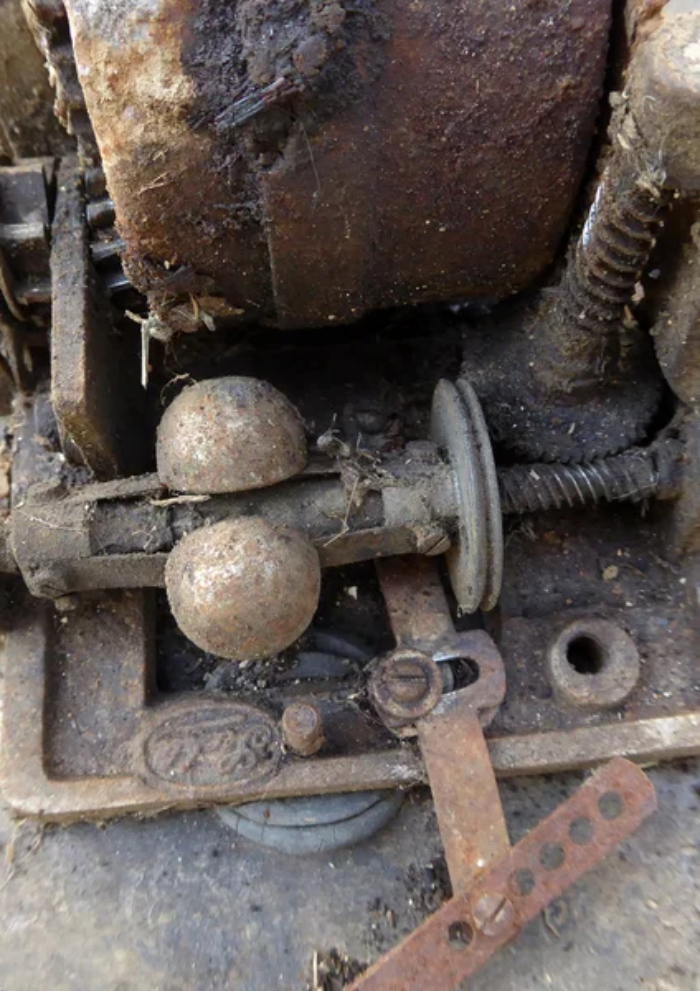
Q1. How long is the metal shaft at column 302, row 502, measured along its longest visible side in inches?
A1. 2.8

Q2. I wonder which is bigger, the oval metal nameplate at column 212, row 747 or the rusted metal block at column 91, row 350.
A2. rusted metal block

Q3. camera to the oval metal nameplate at column 212, row 747 distance pls
I need it in inches.
A3. 5.1

Q4. I'd like to know the width of the threaded screw at column 590, row 481. I need it in inches.
A4. 0.2

Q5. what is distance of the threaded screw at column 590, row 481 to the camera
I need it in inches.
A5. 5.2

